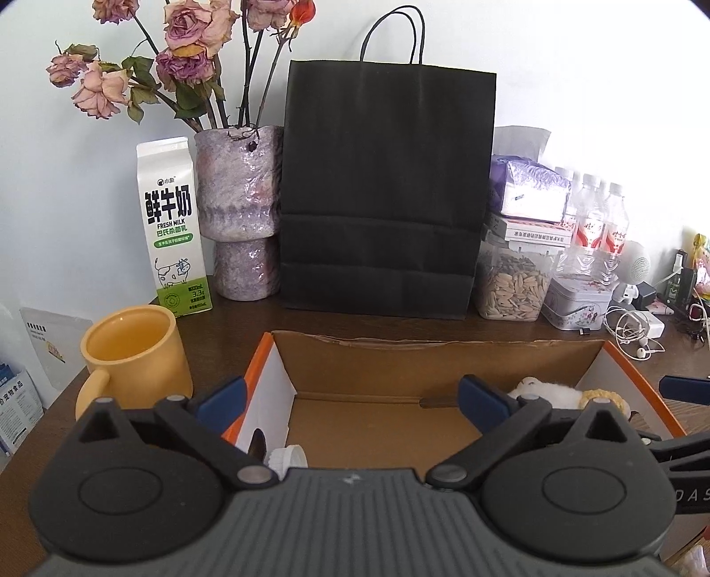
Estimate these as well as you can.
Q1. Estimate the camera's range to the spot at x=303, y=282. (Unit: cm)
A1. 43.2 centimetres

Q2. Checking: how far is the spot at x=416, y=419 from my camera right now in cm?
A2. 26.9 centimetres

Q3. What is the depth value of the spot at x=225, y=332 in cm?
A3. 38.2 centimetres

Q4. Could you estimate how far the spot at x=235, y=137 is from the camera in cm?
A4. 34.1 centimetres

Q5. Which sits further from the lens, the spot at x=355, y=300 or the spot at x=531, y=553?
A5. The spot at x=355, y=300

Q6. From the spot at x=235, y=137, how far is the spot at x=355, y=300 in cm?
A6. 25.7 centimetres

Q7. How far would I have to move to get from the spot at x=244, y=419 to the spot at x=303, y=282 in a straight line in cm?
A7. 26.5 centimetres

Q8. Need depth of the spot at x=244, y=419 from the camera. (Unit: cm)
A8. 18.3 centimetres

